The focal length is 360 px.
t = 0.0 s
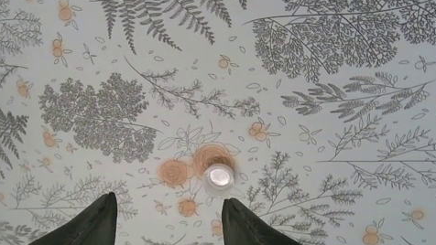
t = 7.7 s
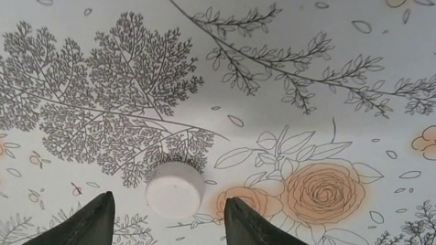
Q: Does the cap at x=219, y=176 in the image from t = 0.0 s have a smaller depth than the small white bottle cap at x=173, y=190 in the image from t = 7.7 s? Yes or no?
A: No
